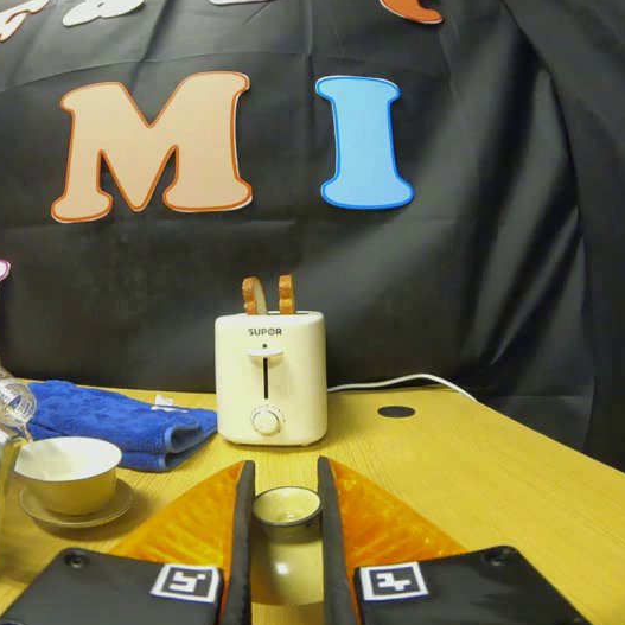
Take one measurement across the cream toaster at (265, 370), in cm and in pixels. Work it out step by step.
Physical span ~ 12.7 cm
Opposite edges: (215, 370), (325, 370)
Apparent span = 325 - 215 = 110 px
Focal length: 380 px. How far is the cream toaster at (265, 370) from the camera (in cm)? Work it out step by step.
Distance from the camera = focal length * physical span / apparent span = 380 * 12.7 / 110 = 43.9 cm
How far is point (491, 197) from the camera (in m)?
0.595
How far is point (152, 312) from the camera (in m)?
0.675
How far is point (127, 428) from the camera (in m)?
0.365
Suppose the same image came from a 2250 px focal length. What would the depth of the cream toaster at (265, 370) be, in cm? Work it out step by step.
Distance from the camera = focal length * physical span / apparent span = 2250 * 12.7 / 110 = 259.8 cm
